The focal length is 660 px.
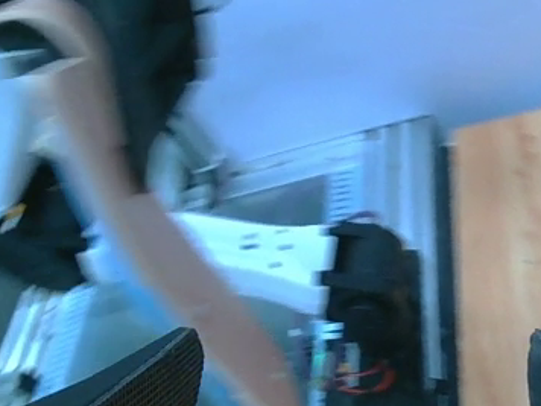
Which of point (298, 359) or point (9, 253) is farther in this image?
point (298, 359)

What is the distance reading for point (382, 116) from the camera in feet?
2.71

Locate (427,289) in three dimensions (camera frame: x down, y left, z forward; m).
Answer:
(0.089, -0.162, 0.654)

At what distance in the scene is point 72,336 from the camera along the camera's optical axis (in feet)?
2.85

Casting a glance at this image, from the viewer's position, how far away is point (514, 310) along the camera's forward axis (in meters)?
0.59

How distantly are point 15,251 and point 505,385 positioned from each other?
1.359ft

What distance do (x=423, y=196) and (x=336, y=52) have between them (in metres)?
0.19

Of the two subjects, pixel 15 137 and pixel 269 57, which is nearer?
pixel 15 137

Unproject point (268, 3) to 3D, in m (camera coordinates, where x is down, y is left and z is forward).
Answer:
(-0.213, -0.001, 0.735)

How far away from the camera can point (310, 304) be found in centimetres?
54.6

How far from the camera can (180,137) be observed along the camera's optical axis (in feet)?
2.87

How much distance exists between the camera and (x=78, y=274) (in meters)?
0.55

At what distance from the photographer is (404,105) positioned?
809 mm

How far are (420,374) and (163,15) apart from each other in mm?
439

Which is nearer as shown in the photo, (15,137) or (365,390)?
(15,137)

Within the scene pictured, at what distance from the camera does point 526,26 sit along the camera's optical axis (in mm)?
694

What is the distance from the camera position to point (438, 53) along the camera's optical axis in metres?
0.74

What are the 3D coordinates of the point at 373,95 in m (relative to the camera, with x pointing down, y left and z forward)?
(-0.132, -0.127, 0.804)

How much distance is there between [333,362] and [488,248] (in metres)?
0.20

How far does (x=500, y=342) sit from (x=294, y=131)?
40.9 centimetres

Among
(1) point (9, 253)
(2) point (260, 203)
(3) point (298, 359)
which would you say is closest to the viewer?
(1) point (9, 253)

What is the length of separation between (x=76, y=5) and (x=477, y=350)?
47.8 cm

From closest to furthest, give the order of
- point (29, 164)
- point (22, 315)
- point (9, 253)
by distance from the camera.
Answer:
point (29, 164), point (9, 253), point (22, 315)
